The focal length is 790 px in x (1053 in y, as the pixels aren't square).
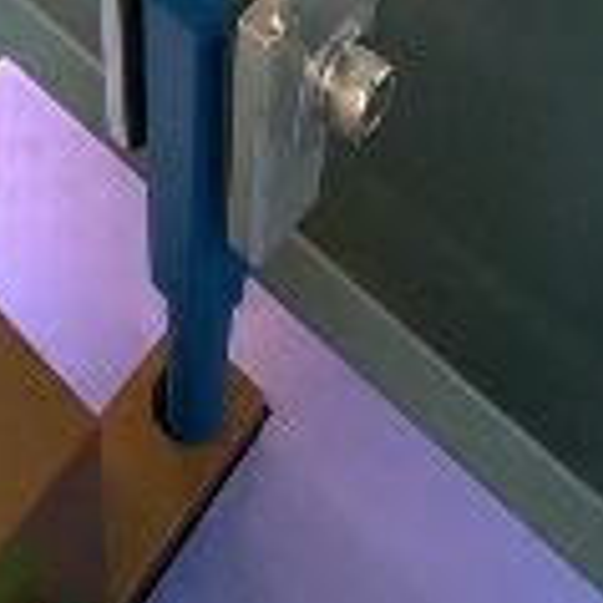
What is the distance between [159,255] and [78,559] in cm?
4.9

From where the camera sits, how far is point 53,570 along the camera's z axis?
0.129m

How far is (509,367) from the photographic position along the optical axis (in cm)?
29.2

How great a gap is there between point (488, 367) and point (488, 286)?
0.93 inches

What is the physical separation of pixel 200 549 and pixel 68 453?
0.281 feet

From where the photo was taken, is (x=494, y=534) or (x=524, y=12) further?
(x=524, y=12)

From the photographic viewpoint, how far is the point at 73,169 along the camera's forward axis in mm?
244

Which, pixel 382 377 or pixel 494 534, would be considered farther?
pixel 382 377

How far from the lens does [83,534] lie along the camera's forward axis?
13.4 cm

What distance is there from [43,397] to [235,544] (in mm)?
89

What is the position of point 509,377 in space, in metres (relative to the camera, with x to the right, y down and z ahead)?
(0.071, 0.020, 0.293)

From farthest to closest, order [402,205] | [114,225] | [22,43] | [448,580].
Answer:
[22,43] > [402,205] > [114,225] > [448,580]

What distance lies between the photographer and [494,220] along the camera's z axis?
10.90 inches

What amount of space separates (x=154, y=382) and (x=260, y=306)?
4.2 centimetres

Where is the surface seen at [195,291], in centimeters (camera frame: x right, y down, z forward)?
(-2.2, -0.2, 16.1)

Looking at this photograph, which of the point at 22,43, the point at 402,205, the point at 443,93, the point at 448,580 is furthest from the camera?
the point at 22,43

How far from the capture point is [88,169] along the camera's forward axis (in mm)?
245

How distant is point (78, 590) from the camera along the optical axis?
14.4cm

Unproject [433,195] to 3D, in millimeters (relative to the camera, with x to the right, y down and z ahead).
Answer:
(44, -28, 285)

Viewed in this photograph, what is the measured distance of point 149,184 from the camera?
14.9 cm

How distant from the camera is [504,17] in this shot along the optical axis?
0.834 feet

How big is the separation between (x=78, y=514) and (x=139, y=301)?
0.102 meters
